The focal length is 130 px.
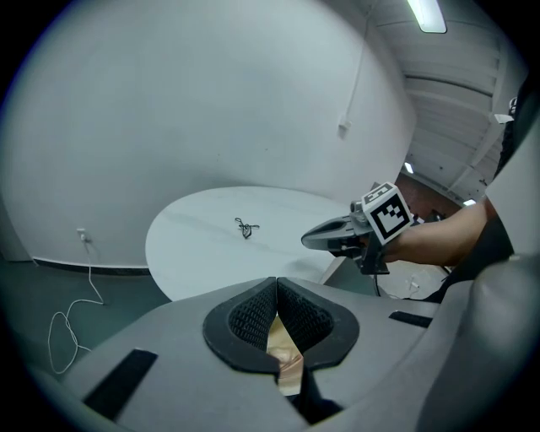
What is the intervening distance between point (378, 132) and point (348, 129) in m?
0.531

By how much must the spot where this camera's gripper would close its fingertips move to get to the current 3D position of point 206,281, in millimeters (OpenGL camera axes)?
(-135, -75, -108)

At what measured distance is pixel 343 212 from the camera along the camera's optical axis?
81.6 cm

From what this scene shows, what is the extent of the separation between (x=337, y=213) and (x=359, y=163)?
71.9 centimetres

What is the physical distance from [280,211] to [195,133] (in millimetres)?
546

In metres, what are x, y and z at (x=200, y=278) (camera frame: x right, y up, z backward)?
(-0.140, -0.125, -0.218)

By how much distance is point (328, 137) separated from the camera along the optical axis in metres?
0.768

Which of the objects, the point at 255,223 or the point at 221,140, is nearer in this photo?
the point at 255,223

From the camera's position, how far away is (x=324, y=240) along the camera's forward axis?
21.9 centimetres

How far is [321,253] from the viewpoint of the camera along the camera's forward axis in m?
0.383

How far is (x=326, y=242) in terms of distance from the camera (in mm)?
218

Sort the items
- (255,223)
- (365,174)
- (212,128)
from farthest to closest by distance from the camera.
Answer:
(365,174) > (212,128) > (255,223)

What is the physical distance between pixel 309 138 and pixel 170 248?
0.885 metres

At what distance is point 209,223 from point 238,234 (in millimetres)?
99

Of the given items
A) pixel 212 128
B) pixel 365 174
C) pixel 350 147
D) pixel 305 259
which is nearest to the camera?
pixel 305 259

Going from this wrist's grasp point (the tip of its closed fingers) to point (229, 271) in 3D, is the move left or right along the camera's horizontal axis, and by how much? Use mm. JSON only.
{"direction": "left", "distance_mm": 99}

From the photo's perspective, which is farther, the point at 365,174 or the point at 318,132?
the point at 365,174

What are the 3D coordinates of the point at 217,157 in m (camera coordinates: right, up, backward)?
(-0.277, 0.299, -0.593)

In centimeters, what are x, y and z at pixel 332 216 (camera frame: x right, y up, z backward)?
(34.5, -0.5, -68.6)

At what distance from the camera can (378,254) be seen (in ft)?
0.580

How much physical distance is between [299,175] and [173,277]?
34.02 inches

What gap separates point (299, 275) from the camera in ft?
0.957

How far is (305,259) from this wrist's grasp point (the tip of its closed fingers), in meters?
0.261

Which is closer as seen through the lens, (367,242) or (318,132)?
(367,242)

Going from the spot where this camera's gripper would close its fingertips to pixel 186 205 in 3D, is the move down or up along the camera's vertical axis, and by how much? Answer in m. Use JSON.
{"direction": "up", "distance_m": 0.089}

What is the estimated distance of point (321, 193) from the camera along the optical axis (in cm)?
104.3

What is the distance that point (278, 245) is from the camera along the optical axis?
1.211ft
